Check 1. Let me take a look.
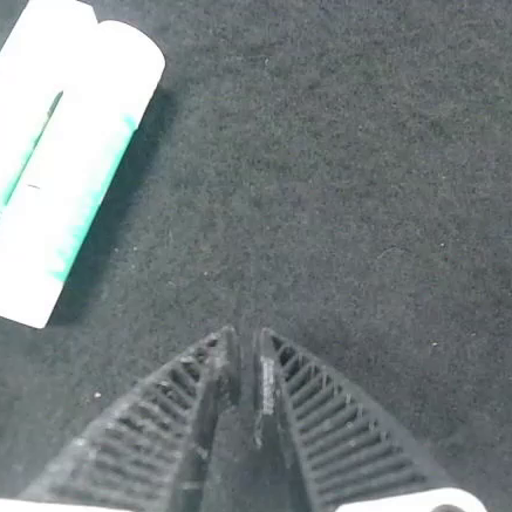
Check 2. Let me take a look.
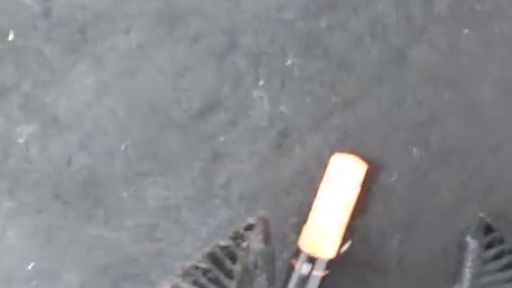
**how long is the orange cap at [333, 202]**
Around 2.9 cm

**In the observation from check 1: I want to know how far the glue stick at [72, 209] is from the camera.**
Around 13.4 cm

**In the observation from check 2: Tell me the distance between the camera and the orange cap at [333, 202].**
Around 13.4 cm

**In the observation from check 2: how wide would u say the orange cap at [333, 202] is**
Around 1.1 cm

